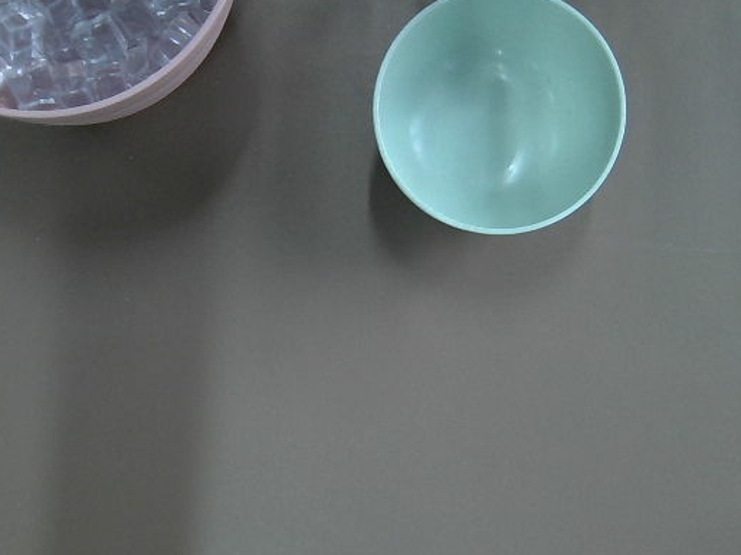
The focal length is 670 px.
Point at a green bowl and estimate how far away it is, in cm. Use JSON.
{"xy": [498, 107], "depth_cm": 40.7}
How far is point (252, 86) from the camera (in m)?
0.416
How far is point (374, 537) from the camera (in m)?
0.411
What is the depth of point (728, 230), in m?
0.415
